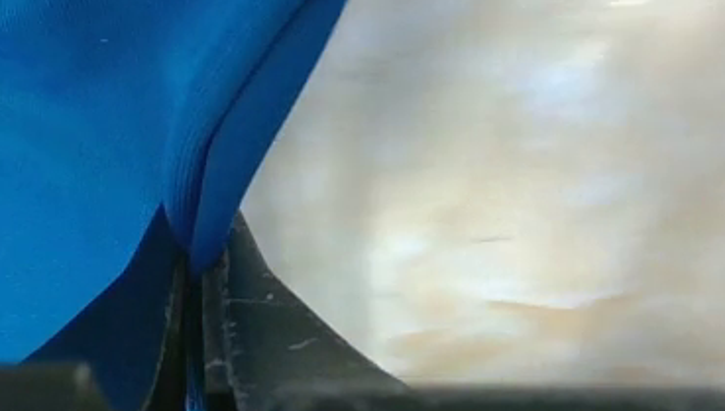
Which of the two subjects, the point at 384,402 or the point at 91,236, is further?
the point at 91,236

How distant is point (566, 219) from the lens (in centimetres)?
16.6

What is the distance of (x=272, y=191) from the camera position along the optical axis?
0.535 ft

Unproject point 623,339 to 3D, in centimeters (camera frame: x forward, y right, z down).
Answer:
(18.9, 5.1, 2.6)

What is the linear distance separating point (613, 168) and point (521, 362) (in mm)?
56

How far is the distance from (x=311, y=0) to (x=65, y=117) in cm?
5.3

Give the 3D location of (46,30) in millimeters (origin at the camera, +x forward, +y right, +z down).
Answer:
(131, -52, -28)

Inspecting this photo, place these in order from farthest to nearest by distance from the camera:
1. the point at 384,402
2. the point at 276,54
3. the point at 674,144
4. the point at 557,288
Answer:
the point at 557,288, the point at 674,144, the point at 276,54, the point at 384,402

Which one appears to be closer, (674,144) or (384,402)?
(384,402)

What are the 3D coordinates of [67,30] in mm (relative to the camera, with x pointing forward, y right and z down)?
(132, -48, -29)

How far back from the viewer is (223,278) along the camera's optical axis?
10.6cm

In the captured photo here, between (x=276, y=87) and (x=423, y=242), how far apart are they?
0.054m

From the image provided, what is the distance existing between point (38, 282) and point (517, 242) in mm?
100

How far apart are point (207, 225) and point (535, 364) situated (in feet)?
0.318

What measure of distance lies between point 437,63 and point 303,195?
0.038 metres

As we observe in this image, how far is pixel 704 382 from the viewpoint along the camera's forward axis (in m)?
0.198

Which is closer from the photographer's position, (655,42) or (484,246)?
(655,42)

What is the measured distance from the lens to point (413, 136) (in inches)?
6.03

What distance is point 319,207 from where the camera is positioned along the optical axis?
0.166 metres

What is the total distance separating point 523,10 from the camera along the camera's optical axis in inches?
5.34

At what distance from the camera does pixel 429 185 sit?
0.161 metres

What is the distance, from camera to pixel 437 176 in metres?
0.159

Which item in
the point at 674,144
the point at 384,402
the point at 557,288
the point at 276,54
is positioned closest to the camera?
the point at 384,402
